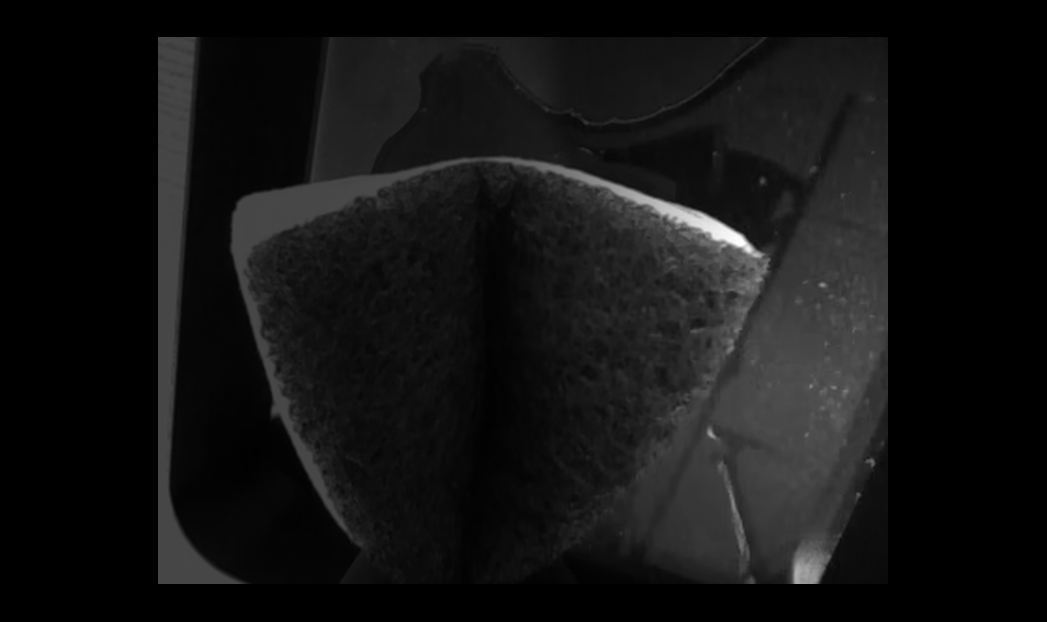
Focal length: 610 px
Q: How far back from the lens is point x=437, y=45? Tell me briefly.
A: 6.4 in from the camera.
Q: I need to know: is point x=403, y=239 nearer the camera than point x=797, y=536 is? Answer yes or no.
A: yes
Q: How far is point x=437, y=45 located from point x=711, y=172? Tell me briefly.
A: Looks like 3.1 in.
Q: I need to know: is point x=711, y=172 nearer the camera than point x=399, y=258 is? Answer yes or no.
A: no
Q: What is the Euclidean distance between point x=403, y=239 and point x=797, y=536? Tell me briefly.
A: Somewhere around 6.1 in.
